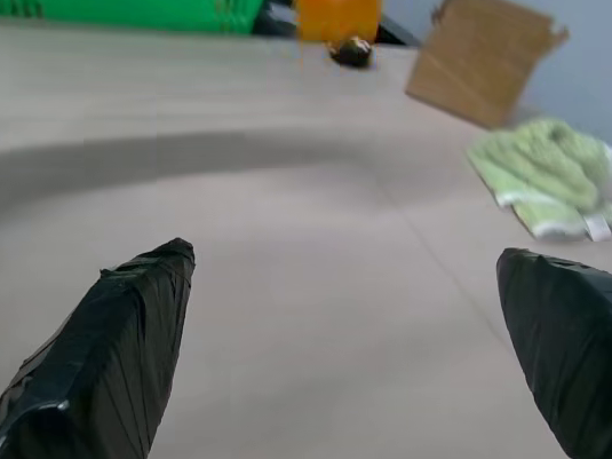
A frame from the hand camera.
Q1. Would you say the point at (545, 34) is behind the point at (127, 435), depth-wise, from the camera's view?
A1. Yes

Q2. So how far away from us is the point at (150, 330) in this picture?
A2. 2.9 inches

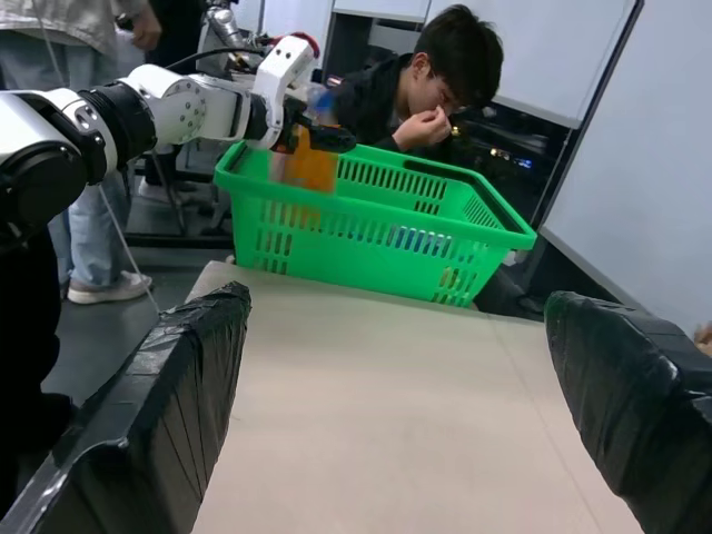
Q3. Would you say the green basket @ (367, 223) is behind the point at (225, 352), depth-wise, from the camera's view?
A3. Yes

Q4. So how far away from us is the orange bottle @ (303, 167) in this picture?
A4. 21.9 inches

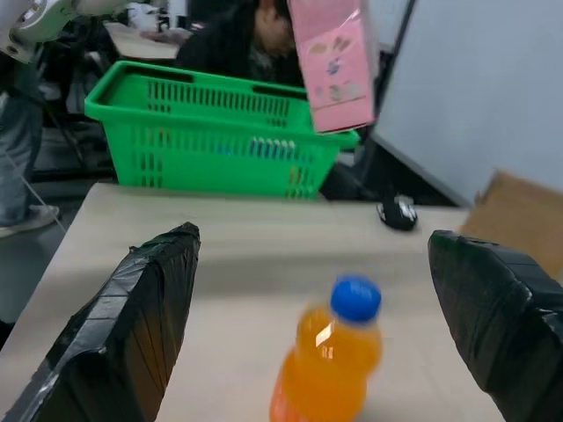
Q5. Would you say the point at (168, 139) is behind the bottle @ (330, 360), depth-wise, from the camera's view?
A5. Yes

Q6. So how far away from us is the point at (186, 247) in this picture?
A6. 3.6 inches

